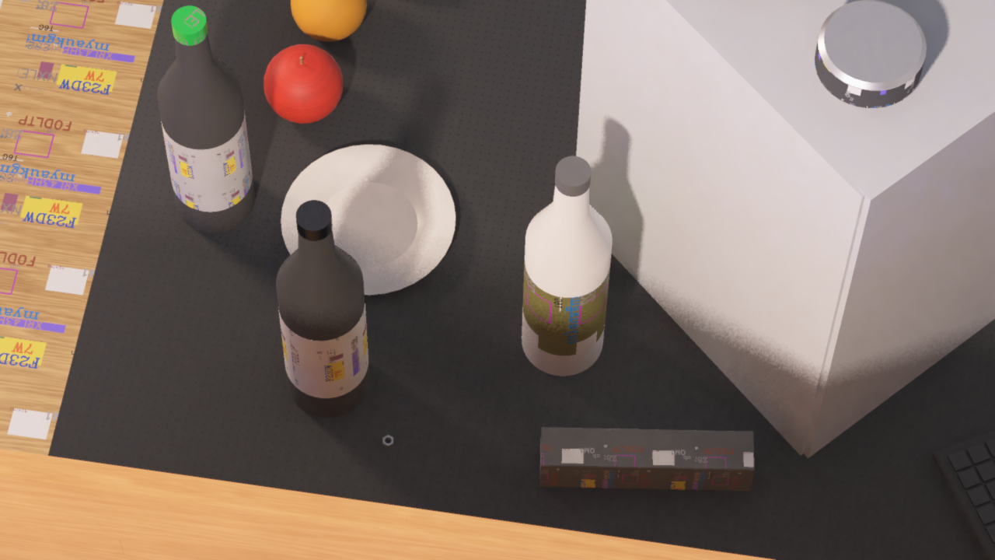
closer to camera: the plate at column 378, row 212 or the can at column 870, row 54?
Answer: can
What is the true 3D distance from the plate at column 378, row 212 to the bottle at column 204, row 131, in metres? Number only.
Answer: 0.23
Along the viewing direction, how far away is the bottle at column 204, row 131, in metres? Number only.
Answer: 2.55
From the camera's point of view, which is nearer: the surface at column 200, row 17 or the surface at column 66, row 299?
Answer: surface at column 200, row 17
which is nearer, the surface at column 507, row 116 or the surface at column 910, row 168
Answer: surface at column 910, row 168
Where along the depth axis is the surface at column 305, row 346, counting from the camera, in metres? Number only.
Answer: 2.50
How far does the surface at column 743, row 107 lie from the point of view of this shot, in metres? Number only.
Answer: 2.29
